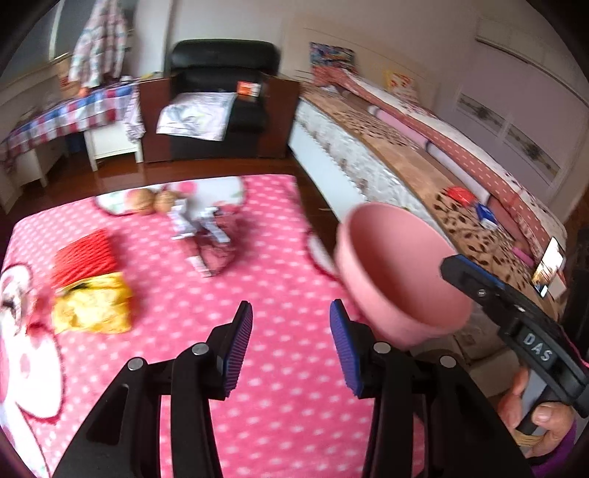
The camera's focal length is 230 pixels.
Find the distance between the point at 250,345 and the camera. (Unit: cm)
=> 19.2 cm
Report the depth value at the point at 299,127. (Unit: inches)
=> 47.4 in
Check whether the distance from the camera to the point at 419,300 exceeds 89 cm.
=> no
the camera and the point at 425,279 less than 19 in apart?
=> yes
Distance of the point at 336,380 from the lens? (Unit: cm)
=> 18.1 cm
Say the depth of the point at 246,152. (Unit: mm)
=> 1288 mm
